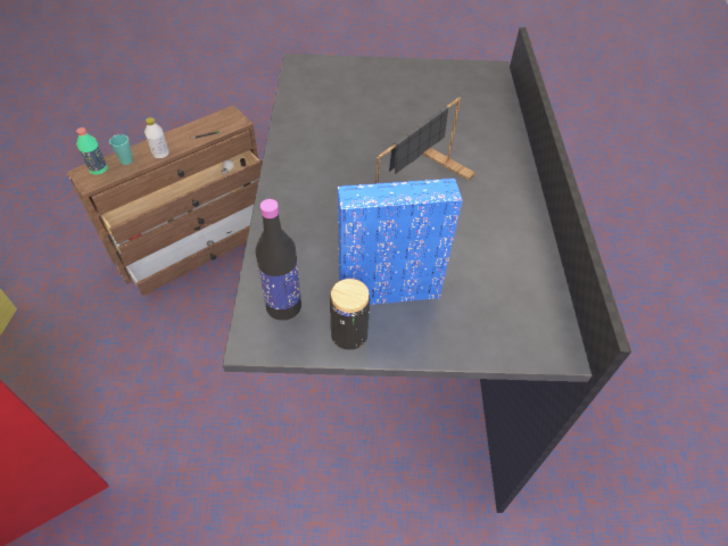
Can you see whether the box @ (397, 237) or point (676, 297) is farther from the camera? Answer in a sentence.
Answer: Given the box @ (397, 237) and point (676, 297), the farther one from the lens is point (676, 297).
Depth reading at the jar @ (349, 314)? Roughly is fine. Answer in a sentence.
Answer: The distance between the lens and the jar @ (349, 314) is 102 cm.
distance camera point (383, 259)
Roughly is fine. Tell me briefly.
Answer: The z-distance from the camera to point (383, 259) is 108 cm.
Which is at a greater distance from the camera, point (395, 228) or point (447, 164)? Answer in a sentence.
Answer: Of point (395, 228) and point (447, 164), the camera is farther from point (447, 164).
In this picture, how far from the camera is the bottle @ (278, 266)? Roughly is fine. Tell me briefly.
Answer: The depth at the bottle @ (278, 266) is 103 cm.
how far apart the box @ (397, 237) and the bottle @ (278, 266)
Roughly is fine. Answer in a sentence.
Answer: Measured point to point, the box @ (397, 237) and the bottle @ (278, 266) are 23 cm apart.
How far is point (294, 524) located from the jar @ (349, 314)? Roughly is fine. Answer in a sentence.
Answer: The Euclidean distance from point (294, 524) to the jar @ (349, 314) measures 109 cm.
